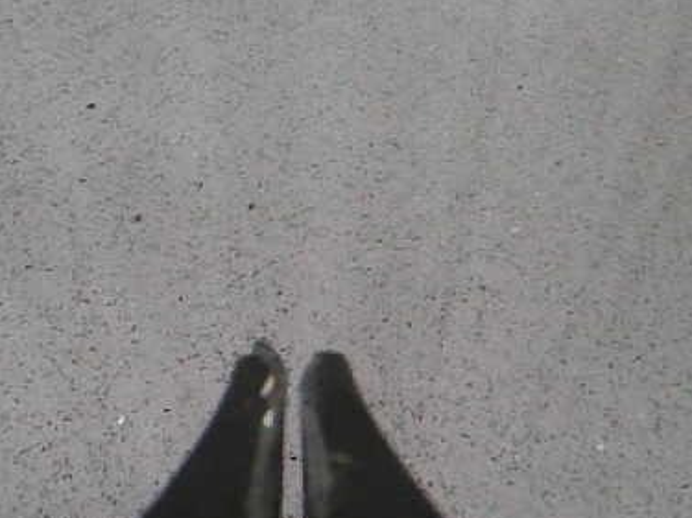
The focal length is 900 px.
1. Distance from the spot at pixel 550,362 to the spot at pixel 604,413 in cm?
3.1
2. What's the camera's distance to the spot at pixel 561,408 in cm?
41.2
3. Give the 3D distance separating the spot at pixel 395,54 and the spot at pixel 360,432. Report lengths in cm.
47.5
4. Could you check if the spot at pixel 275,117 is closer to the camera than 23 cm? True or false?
False
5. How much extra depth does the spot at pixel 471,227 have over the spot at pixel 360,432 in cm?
37.5
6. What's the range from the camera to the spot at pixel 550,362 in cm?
42.6
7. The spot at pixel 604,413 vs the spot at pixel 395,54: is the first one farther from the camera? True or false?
False
